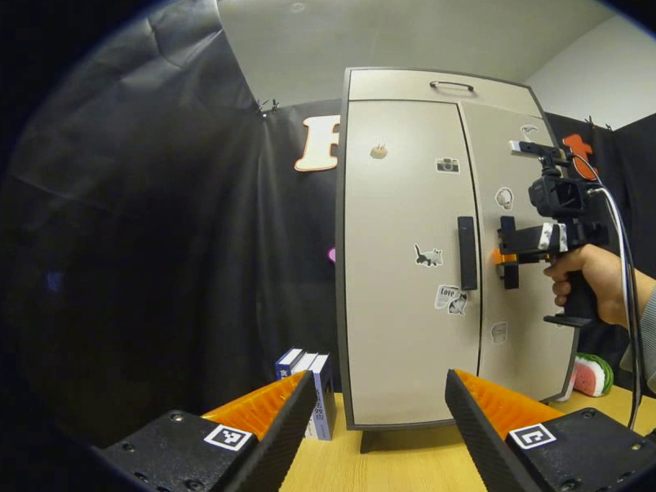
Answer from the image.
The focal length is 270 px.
point 440,347 z-depth ... 16 inches
the beige double-door shoe cabinet located at 397,206 z-depth ... 18 inches
the handle located at 450,86 z-depth ... 19 inches
point 585,260 z-depth ... 7 inches
point 553,302 z-depth ... 14 inches
